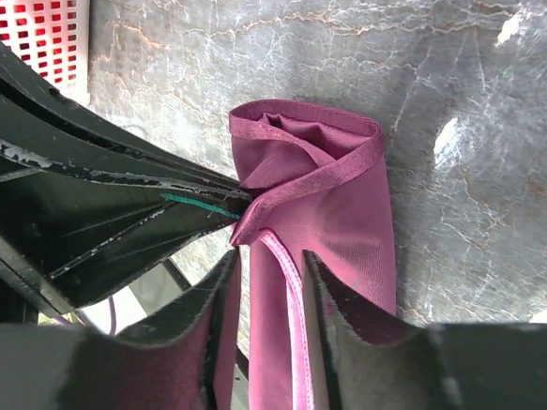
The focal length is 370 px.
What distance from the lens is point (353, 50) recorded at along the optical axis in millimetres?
151

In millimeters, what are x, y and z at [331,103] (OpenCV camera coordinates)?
(26, -46, 166)

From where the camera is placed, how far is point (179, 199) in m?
0.136

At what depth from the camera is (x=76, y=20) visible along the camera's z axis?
31.7 cm

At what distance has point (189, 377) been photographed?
0.057 meters

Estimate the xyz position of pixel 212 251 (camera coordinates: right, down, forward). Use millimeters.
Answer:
(-48, 37, 289)

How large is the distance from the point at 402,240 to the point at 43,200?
5.37 inches

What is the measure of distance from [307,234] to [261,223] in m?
0.021

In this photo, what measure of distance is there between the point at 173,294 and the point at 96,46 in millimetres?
251

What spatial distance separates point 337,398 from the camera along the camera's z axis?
0.217ft

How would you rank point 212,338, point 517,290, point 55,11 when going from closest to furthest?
point 212,338, point 517,290, point 55,11

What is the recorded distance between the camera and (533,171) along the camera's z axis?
11.5cm

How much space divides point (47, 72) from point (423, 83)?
33.5 cm

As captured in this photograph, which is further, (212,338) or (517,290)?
(517,290)

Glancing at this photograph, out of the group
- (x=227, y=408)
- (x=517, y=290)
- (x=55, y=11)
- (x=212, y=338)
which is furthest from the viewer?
(x=55, y=11)

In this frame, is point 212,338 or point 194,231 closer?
point 212,338

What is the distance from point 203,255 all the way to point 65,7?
0.765 feet

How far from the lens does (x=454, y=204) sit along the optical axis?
0.137 m

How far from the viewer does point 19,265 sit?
4.36 inches

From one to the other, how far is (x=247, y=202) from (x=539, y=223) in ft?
0.343

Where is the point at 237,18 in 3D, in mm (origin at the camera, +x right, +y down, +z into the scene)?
(-19, -100, 196)

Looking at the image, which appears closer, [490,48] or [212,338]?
[212,338]

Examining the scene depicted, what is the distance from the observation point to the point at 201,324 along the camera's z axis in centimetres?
7.8
